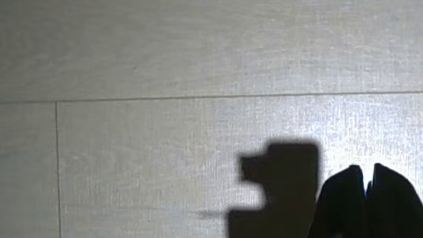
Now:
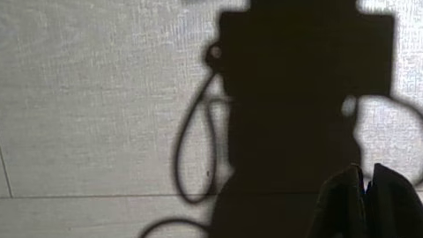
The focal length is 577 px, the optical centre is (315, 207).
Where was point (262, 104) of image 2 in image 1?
[271, 220]
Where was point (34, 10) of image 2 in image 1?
[107, 150]
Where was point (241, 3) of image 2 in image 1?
[259, 146]
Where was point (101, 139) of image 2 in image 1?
out of view
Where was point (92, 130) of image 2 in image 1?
out of view
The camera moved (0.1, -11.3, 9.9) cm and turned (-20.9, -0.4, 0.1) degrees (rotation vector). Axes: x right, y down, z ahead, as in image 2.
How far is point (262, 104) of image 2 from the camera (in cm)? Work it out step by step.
In image 1: (271, 220)
Lens distortion: small
Corrected for the turn = (271, 220) rotated by (20.9, 0.4, -0.1) degrees = (272, 2)
Shift in y = 2 − 104 = -102 px
Pixels from centre = 2 − 207 = -205 px
Depth = (focal length × move down − pixels from centre × move ahead) ÷ shift = (577 × (-11.3) − (-205) × 9.9) ÷ (-102) = (-6520.1 − (-2029.5)) ÷ (-102) = -4490.6 ÷ (-102) = 44.0 cm
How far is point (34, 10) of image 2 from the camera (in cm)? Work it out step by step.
In image 1: (107, 150)
Lens distortion: small
Corrected for the turn = (107, 150) rotated by (20.9, 0.4, -0.1) degrees = (88, -80)
Shift in y = -80 − 10 = -90 px
Pixels from centre = -80 − 207 = -287 px
Depth = (focal length × move down − pixels from centre × move ahead) ÷ shift = (577 × (-11.3) − (-287) × 9.9) ÷ (-90) = (-6520.1 − (-2841.3)) ÷ (-90) = -3678.8 ÷ (-90) = 40.9 cm
